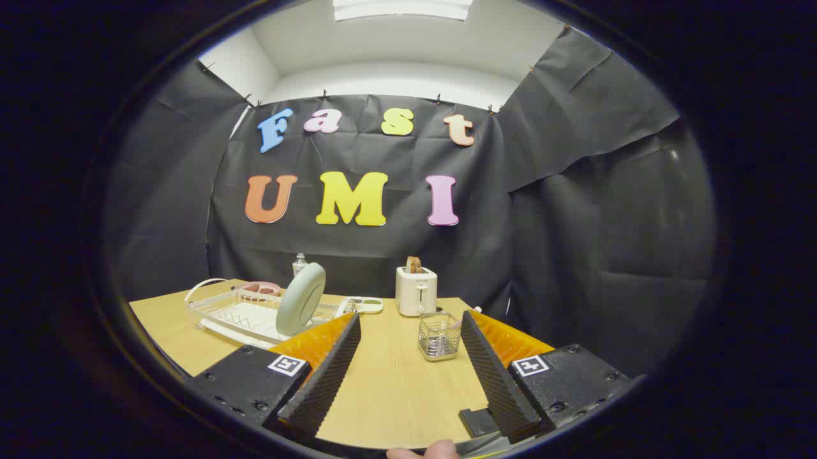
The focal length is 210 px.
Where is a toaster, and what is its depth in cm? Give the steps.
Pixel: (415, 295)
Edge pixels: (396, 290), (437, 292)
Size in pixels = sqrt((437 - 396)**2 + (292 - 290)**2) = 41 px
Real size ~ 13.1 cm
Depth = focal length * real size / size in pixels = 210 * 13.1 / 41 = 67.1 cm
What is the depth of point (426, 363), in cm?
31.0
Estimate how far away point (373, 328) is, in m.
0.484
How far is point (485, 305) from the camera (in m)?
1.021
